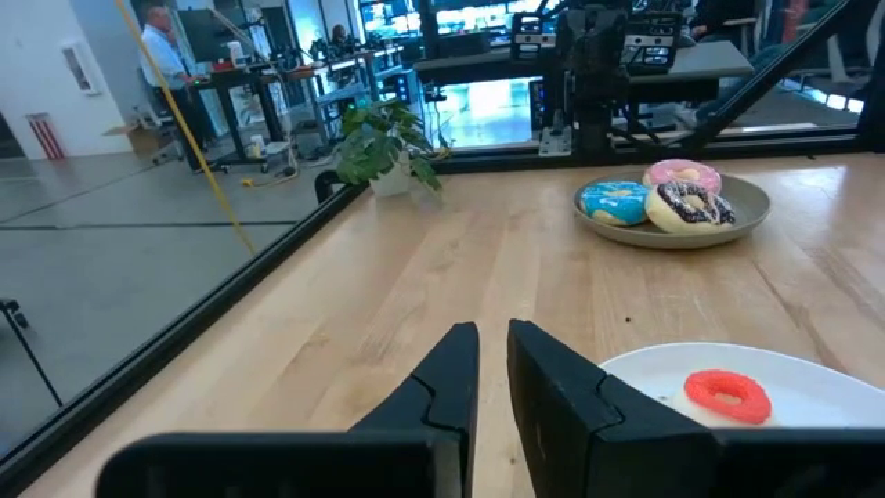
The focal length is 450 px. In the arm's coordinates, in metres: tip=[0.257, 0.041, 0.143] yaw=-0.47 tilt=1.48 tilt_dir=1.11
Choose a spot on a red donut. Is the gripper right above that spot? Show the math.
Red donut: at (728, 394)
Going straight down, the gripper lands: below the picture
Error right in the picture ≈ 0.131 m
Error up in the picture ≈ 0.099 m
Picture right, in the arm's axes = (cos(yaw), sin(yaw)) = (cos(-0.47), sin(-0.47)) = (0.892, -0.453)
Picture up, in the arm's axes = (-sin(yaw), cos(yaw)) = (0.453, 0.892)
Move = error right × picture right + error up × picture up = 0.131 × (0.892, -0.453) + 0.099 × (0.453, 0.892) = (0.162, 0.029) m
Goal = tip + move = (0.257, 0.041) + (0.162, 0.029) = (0.419, 0.070) m
Distance to move = √(0.162² + 0.029²) = 0.165 m
Lined up (within 0.02 m)? 0.165 ≥ 0.02, so no
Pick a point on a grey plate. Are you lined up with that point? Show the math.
Grey plate: at (679, 231)
Going straight down, the gripper lands: below the picture
Error right in the picture ≈ 0.194 m
Error up in the picture ≈ 0.297 m
Picture right, in the arm's axes = (cos(yaw), sin(yaw)) = (cos(-0.47), sin(-0.47)) = (0.892, -0.453)
Picture up, in the arm's axes = (-sin(yaw), cos(yaw)) = (0.453, 0.892)
Move = error right × picture right + error up × picture up = 0.194 × (0.892, -0.453) + 0.297 × (0.453, 0.892) = (0.308, 0.177) m
Goal = tip + move = (0.257, 0.041) + (0.308, 0.177) = (0.565, 0.218) m
Distance to move = √(0.308² + 0.177²) = 0.355 m
Lined up (within 0.02 m)? 0.355 ≥ 0.02, so no
